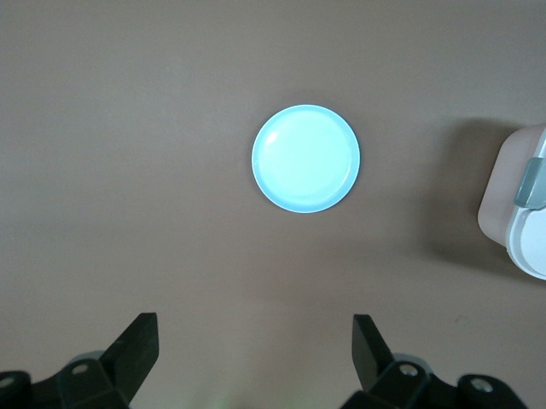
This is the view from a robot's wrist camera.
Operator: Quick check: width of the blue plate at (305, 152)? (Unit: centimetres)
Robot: 18.5 cm
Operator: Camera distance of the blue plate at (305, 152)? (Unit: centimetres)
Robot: 58.1 cm
